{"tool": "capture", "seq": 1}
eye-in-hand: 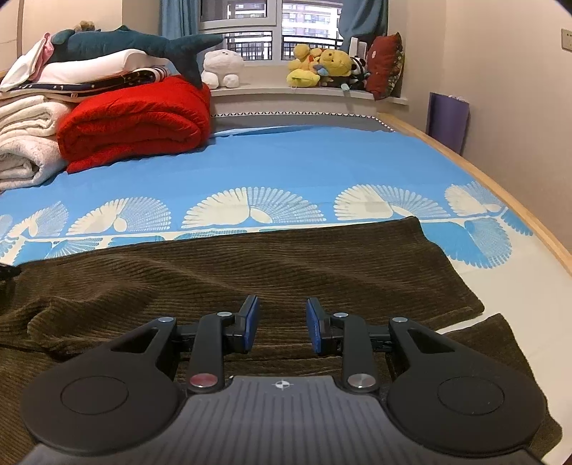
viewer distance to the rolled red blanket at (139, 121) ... 70 cm.
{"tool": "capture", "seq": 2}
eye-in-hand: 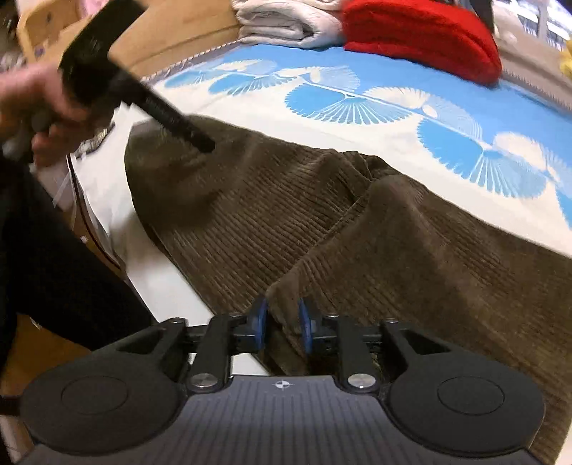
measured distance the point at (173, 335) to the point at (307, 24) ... 110 cm.
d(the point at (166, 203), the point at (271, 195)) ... 14 cm.
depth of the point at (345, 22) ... 71 cm.
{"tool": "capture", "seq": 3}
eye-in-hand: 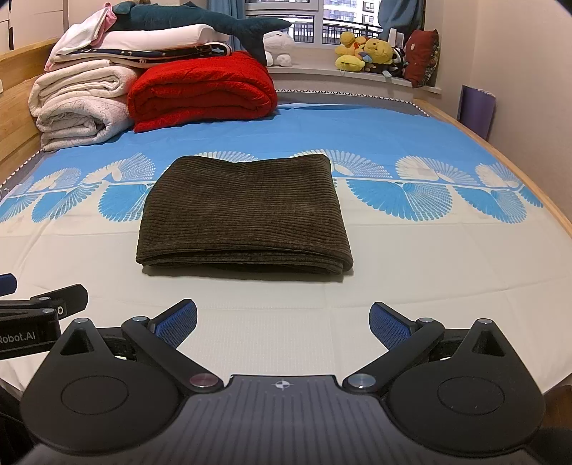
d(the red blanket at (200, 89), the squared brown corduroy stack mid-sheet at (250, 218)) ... 69 cm.
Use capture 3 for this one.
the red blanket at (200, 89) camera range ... 81 cm.
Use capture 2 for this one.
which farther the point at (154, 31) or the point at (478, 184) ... The point at (154, 31).
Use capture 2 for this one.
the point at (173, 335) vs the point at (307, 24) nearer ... The point at (173, 335).
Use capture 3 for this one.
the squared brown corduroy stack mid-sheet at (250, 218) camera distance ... 40 cm.
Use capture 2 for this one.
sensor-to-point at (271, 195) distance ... 31 cm.
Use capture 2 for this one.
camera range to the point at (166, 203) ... 32 cm.
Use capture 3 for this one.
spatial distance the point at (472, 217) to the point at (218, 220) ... 54 cm.
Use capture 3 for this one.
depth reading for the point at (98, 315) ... 32 cm.
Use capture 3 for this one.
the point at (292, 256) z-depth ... 36 cm.
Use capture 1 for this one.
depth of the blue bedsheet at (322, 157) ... 77 cm.
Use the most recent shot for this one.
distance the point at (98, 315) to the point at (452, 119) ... 150 cm.
